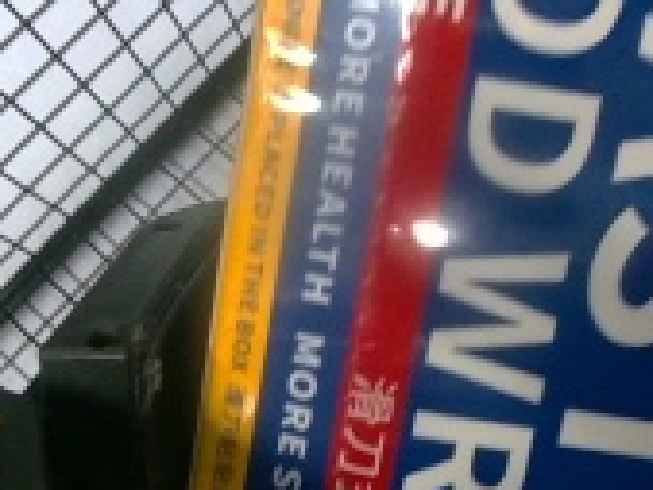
Point to the box, then give the depth in cm. (616,206), 5.8 centimetres
distance point (434,233) and point (620,82)
Answer in cm. 1.7
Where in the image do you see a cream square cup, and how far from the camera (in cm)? no cream square cup in view
